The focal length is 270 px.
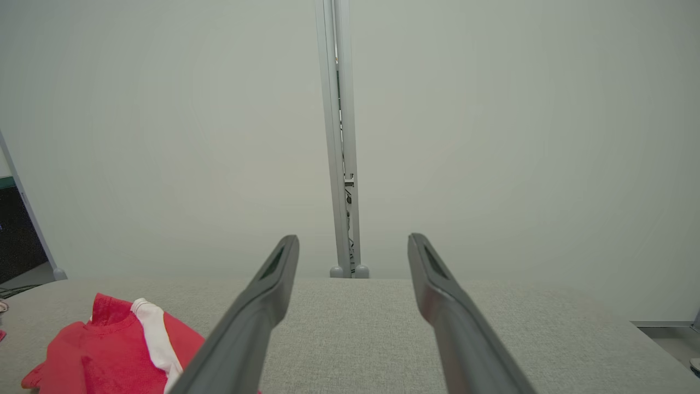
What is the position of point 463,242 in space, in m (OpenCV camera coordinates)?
(0.300, 0.122, 0.702)

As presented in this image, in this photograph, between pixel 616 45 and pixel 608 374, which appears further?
pixel 616 45

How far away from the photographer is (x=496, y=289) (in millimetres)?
423

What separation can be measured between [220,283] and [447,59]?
2.135 feet

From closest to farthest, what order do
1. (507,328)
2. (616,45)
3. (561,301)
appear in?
(507,328) → (561,301) → (616,45)

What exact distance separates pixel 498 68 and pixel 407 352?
602mm

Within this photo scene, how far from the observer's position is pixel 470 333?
64 millimetres

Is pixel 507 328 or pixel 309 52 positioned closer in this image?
pixel 507 328

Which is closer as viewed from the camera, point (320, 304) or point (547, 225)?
point (320, 304)

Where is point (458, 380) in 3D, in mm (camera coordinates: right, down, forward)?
(25, 43, 61)

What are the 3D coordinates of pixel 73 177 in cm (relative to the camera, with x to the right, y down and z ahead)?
(-80.3, -5.6, 75.5)

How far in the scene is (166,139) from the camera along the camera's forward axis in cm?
70.2

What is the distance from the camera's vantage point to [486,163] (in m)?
0.64

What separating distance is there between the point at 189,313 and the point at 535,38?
0.82 m

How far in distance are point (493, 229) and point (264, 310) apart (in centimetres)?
72.4

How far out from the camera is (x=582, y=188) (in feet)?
2.06

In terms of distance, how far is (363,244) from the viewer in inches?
29.21

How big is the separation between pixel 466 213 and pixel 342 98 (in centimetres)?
42.1

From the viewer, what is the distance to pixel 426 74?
1.994ft

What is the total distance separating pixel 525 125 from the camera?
0.61m

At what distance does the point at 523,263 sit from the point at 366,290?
1.659 ft

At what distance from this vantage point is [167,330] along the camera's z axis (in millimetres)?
284

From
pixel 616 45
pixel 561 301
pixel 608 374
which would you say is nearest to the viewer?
pixel 608 374
